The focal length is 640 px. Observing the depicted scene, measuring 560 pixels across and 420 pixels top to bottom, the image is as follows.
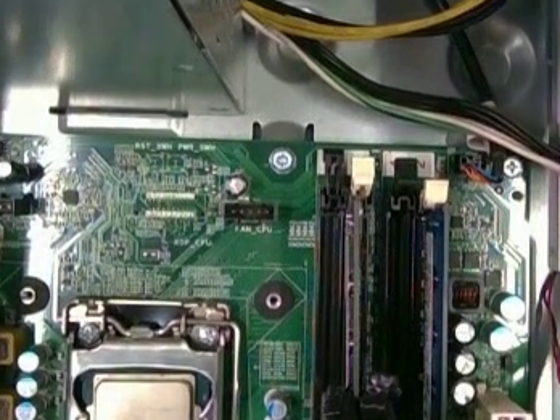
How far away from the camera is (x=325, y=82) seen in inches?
8.20

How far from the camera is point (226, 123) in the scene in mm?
208

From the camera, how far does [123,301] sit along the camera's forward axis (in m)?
0.198

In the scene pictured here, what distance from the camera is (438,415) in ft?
0.612

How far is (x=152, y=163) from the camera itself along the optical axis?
0.201 metres

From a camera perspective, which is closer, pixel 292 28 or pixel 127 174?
pixel 292 28

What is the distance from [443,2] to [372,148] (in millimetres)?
57

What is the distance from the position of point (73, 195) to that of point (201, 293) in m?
0.050

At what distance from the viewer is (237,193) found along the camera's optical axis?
199 mm

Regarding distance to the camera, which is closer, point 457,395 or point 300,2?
point 457,395

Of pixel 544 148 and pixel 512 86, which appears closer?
pixel 544 148

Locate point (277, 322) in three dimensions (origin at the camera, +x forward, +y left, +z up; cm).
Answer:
(20.1, 0.0, -3.5)

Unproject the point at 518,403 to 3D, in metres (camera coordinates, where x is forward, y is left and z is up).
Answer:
(0.195, -0.073, -0.059)

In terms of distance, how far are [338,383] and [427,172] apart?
7.0cm

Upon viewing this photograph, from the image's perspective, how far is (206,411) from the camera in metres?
0.197

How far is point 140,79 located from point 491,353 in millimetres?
129

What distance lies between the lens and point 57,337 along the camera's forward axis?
20.1 cm

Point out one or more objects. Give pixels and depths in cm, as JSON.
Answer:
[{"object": "white end clips", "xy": [364, 168], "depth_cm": 19.2}]
